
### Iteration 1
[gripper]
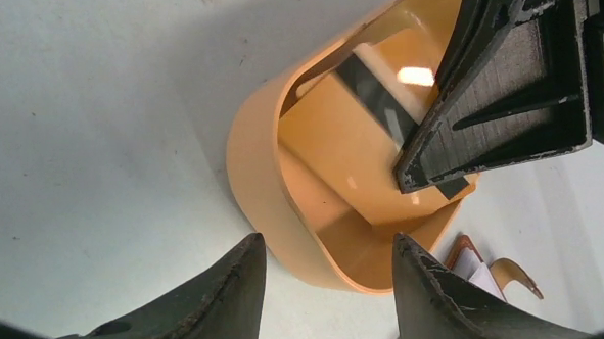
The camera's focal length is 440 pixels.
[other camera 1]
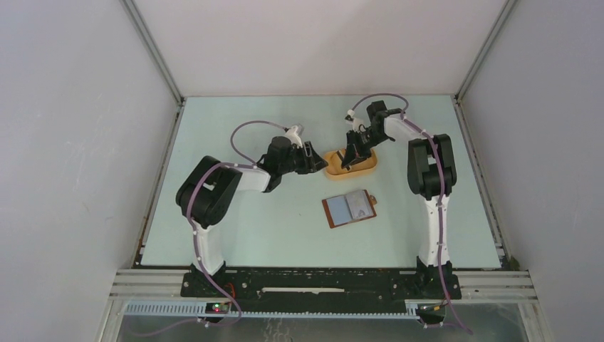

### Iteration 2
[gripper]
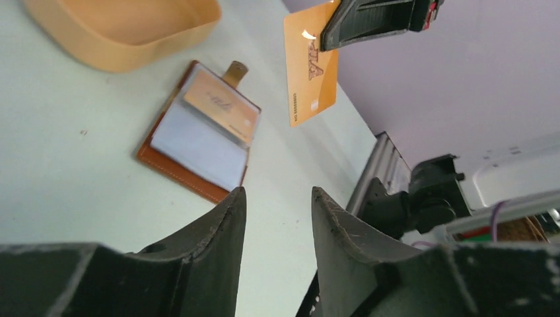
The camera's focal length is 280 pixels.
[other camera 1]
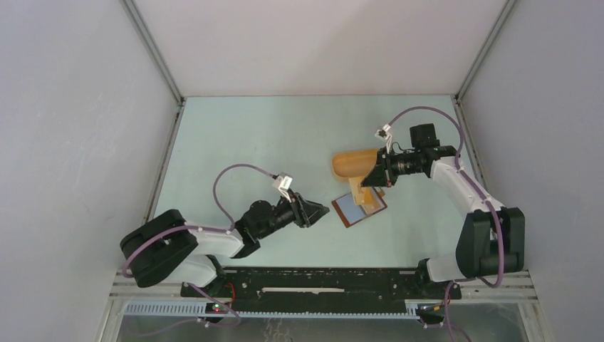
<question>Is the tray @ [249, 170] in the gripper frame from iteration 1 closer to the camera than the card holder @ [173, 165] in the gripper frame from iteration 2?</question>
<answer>Yes</answer>
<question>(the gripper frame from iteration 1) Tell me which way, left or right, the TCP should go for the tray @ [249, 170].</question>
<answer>left</answer>
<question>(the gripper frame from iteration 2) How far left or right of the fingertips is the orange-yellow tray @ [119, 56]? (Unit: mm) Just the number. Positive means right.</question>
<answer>-132</answer>
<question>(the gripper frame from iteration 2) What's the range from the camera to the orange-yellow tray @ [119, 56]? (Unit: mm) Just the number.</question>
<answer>233</answer>
